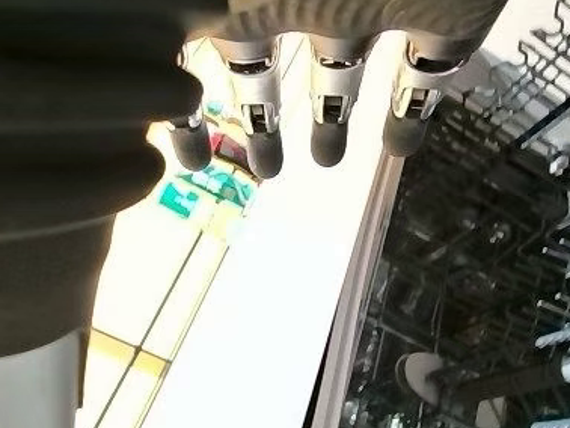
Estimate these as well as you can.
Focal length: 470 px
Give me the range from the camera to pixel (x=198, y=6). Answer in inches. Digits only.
2.2
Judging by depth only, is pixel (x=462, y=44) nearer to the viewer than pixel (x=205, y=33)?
no
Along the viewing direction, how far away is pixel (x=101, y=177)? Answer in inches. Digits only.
2.2
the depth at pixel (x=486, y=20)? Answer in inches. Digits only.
3.4
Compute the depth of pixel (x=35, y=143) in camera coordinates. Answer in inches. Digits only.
1.9
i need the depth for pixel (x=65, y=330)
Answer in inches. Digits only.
2.4
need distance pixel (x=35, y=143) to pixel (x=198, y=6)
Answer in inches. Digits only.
0.9
